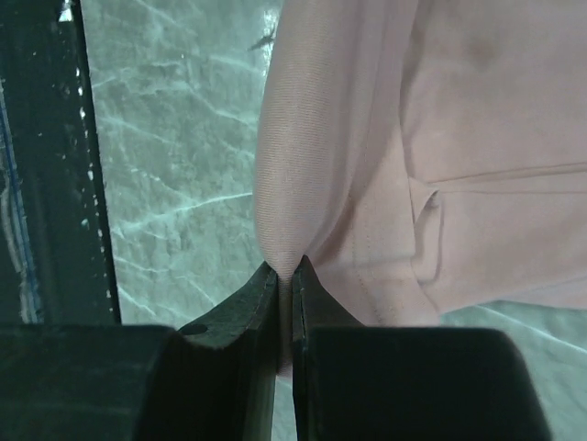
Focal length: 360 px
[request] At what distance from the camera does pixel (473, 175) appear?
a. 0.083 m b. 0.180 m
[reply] b. 0.180 m
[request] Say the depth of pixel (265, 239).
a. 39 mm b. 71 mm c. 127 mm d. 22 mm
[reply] c. 127 mm
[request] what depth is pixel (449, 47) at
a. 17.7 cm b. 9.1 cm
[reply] a. 17.7 cm
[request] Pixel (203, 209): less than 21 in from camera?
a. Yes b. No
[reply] a. Yes
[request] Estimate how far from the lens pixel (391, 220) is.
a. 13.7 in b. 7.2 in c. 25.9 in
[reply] b. 7.2 in
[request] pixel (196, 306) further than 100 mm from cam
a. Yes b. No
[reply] a. Yes
